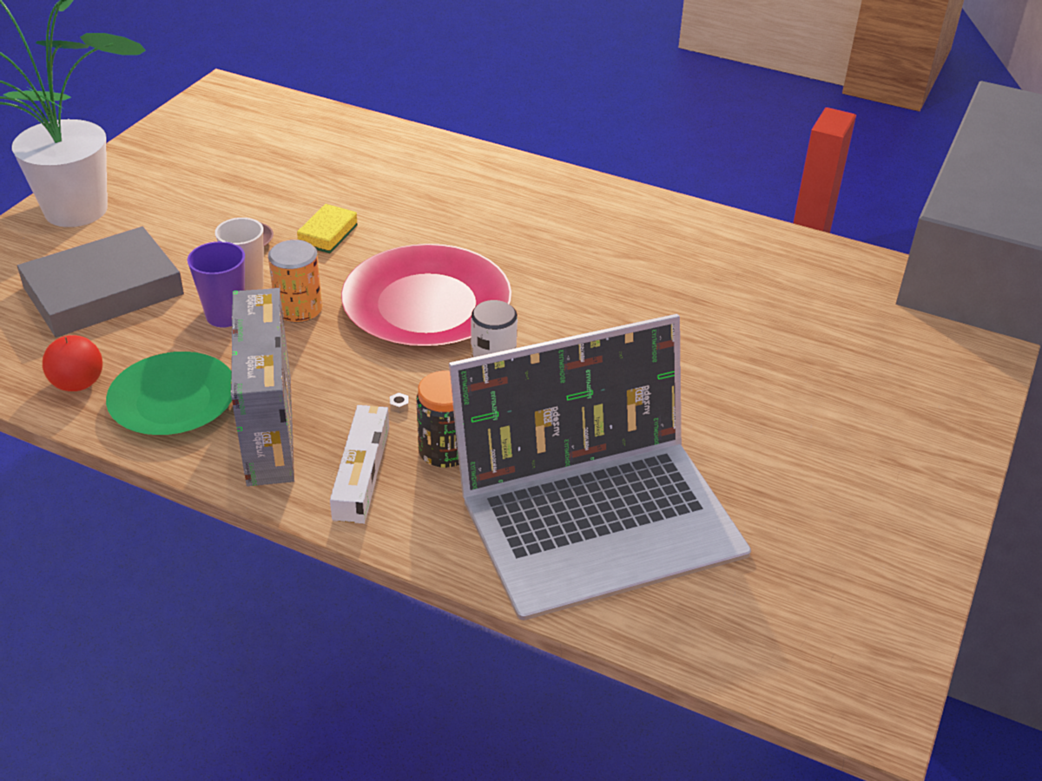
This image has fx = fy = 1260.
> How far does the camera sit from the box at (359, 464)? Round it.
1.7 m.
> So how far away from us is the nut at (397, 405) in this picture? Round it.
1.8 m.
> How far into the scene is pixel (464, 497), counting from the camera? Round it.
1.7 m.
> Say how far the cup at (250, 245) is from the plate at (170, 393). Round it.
0.3 m.
